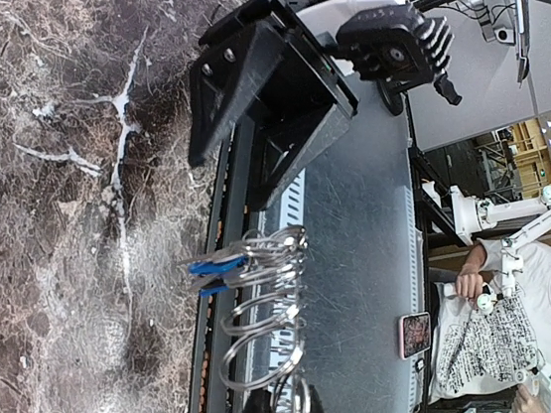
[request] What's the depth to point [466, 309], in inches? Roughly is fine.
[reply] 32
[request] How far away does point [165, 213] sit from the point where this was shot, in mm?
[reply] 276
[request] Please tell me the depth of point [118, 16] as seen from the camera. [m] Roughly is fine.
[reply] 0.28
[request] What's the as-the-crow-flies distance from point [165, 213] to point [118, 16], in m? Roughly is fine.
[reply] 0.20
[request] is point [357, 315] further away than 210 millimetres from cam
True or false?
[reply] true
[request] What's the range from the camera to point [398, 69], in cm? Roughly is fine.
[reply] 17
